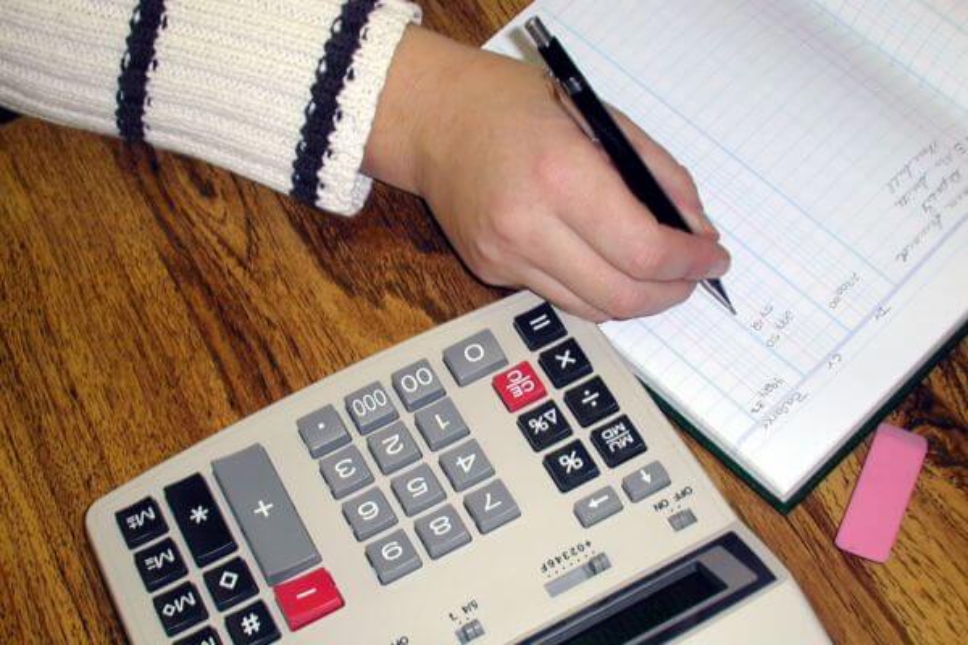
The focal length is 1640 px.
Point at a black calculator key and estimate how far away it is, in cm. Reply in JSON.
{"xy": [199, 520], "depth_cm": 60.0}
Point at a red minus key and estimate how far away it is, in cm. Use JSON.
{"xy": [307, 599], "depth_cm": 58.7}
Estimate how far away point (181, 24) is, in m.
0.662
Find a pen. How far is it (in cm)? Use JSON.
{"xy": [612, 139], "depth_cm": 62.2}
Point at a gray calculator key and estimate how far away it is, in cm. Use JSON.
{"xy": [265, 513], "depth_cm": 59.8}
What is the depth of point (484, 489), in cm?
60.5
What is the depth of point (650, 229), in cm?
62.8
